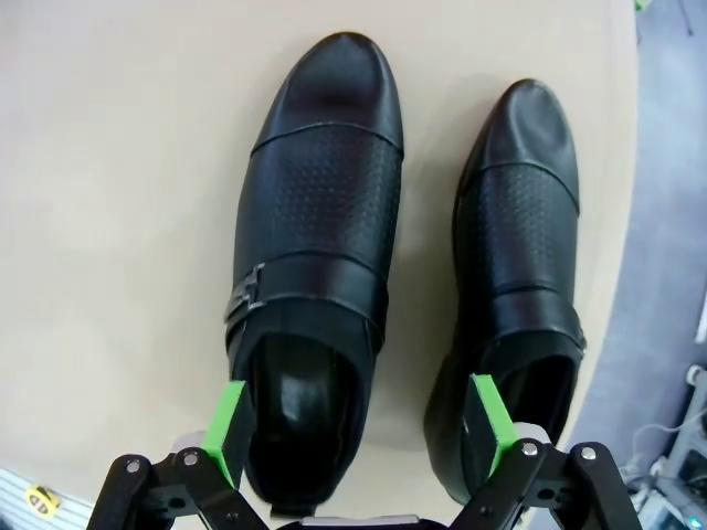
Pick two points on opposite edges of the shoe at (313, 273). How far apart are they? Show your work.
True size ≈ 7.7 cm
Edges: (234, 265), (386, 282)
Size in the image = √((386 - 234)² + (282 - 265)²) = 153 px
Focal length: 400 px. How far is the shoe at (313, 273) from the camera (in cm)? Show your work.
Depth = focal length × true size / size in the image = 400 × 7.7 / 153 = 20.1 cm
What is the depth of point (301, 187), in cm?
19.5
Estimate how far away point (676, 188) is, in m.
1.193
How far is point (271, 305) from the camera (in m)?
0.169
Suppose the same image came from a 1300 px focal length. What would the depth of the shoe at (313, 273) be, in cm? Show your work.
Depth = focal length × true size / size in the image = 1300 × 7.7 / 153 = 65.4 cm
